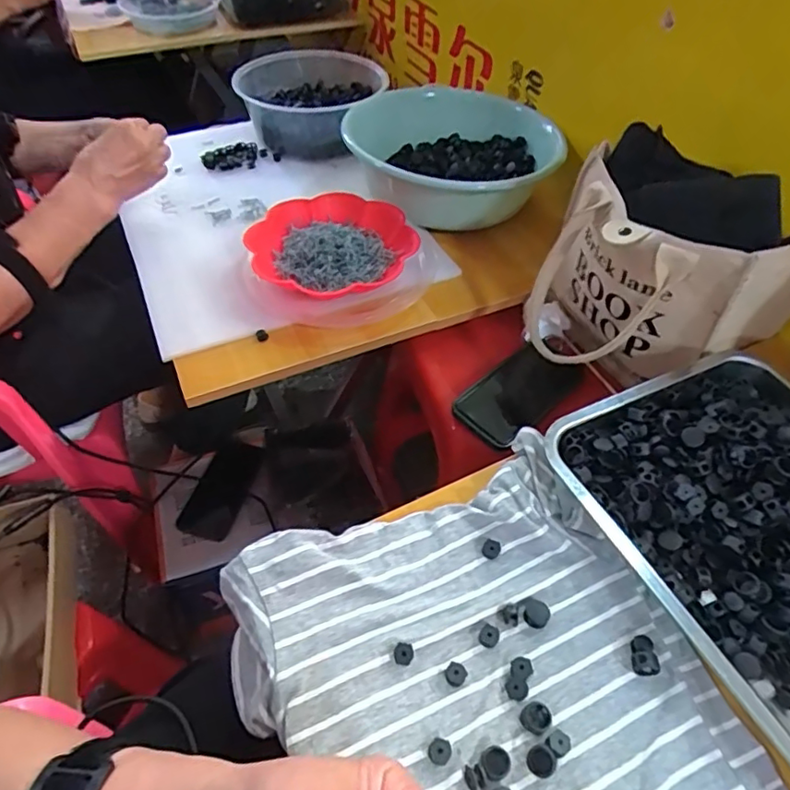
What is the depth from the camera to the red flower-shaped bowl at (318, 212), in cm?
71.9
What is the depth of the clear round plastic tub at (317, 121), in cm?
92.9
